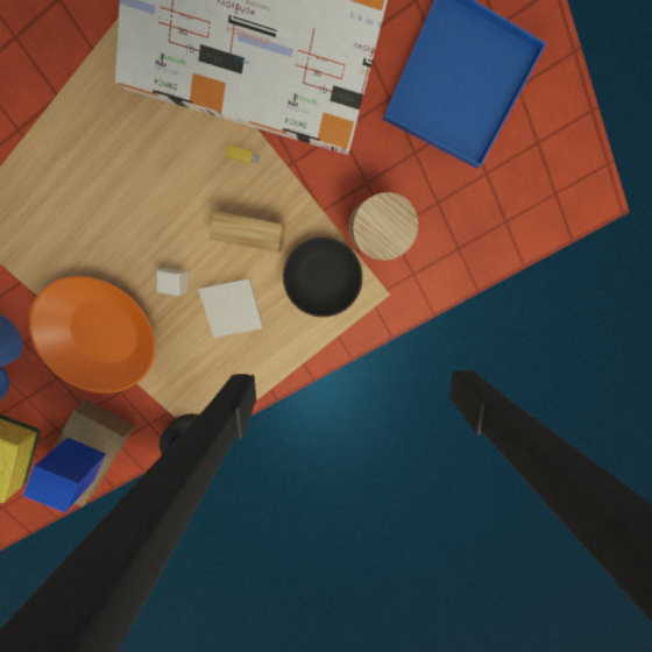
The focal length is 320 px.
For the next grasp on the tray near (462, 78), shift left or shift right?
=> I'm going with right.
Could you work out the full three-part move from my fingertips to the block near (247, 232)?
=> 0.09 m left, 0.05 m up and 0.24 m forward to reach the block near (247, 232).
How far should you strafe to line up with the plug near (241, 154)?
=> 0.10 m left.
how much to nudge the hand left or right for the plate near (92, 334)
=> Close to 0.31 m left.
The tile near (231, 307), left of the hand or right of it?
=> Left, I think.
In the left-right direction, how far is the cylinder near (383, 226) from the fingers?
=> Around 0.04 m right.
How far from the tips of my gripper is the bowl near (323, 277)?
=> Roughly 0.28 m.
